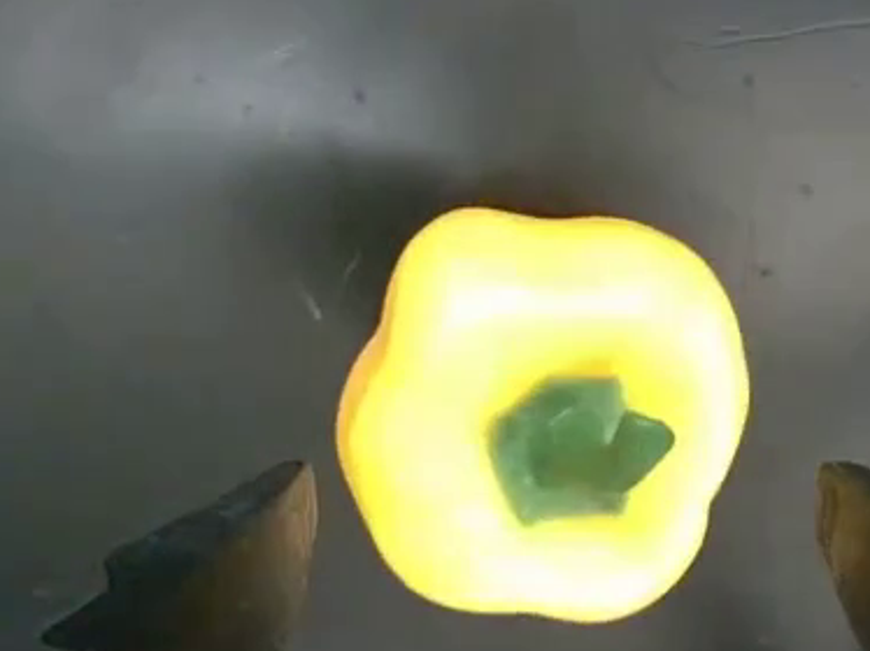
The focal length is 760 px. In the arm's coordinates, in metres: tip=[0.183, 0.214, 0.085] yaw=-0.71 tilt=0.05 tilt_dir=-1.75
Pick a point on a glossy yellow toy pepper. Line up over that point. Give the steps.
Glossy yellow toy pepper: at (545, 415)
Going straight down, the gripper lands at: (575, 444)
Gap right in the image ~ -0.005 m
Gap up in the image ~ 0.004 m
Image right, in the arm's axes = (cos(yaw), sin(yaw)) = (cos(-0.71), sin(-0.71)) = (0.758, -0.652)
Image up, in the arm's axes = (-sin(yaw), cos(yaw)) = (0.652, 0.758)
Move = gap right * image right + gap up * image up = -0.005 * (0.758, -0.652) + 0.004 * (0.652, 0.758) = (-0.001, 0.006) m
Goal = tip + move = (0.183, 0.214) + (-0.001, 0.006) = (0.182, 0.220) m
Length of the move = sqrt((-0.001)**2 + 0.006**2) = 0.006 m
Lined up to begin with (within 0.02 m)? 0.006 < 0.02, so yes
